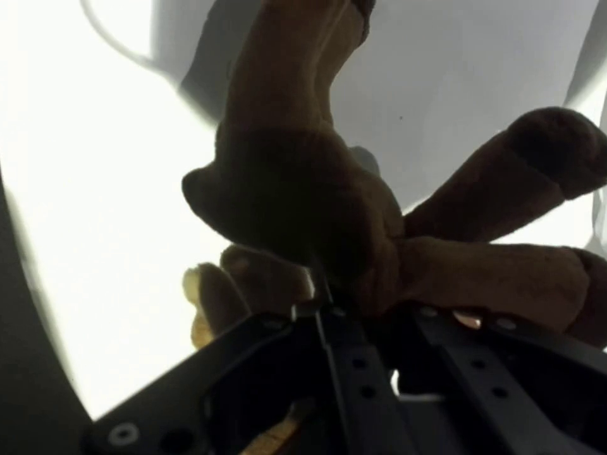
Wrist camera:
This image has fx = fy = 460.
depth from camera for the spot at pixel <596, 325>
(in centimetres) Round it.
I'd estimate 14 cm.
The spot at pixel <454, 186> nearer to the lens than the spot at pixel <186, 121>? Return a boolean.
True
How far is the spot at pixel <325, 340> to the spot at pixel <564, 218>? (in centimetres) Round it.
About 25 cm, straight-line.
Tell me the distance from the viewpoint to the spot at pixel <564, 218>. (in centimetres) Round it.
Roughly 30 cm from the viewpoint.
Estimate the extra distance from the camera to the spot at pixel <439, 260> compared with the spot at pixel <325, 340>. (in centimetres) Round it.
It's 2 cm deeper.
Can you tell how far the spot at pixel <419, 291> is from the camera? (in centimetres) Round it.
The depth is 13 cm.
I need the actual distance from the spot at pixel <596, 325> to the spot at pixel <454, 186>, not the on-screen one. (in centimetres) Round it.
Around 6 cm, point to point.
